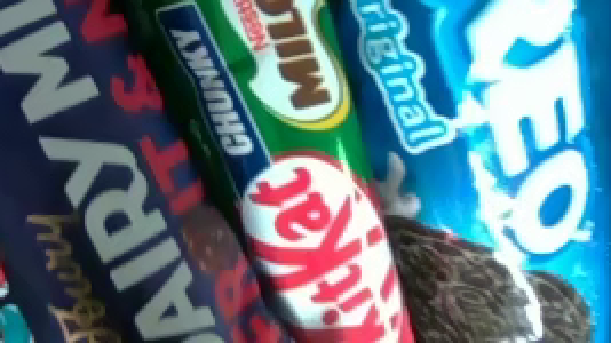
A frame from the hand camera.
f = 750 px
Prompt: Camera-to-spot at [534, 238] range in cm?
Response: 12.4

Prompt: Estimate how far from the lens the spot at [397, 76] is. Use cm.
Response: 11.4

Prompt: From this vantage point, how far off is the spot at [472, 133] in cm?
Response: 11.5

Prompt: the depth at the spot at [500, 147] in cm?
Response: 11.6

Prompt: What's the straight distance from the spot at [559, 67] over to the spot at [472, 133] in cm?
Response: 1.5

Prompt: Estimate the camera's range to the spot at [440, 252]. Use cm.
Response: 12.8

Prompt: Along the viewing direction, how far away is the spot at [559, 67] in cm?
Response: 11.0

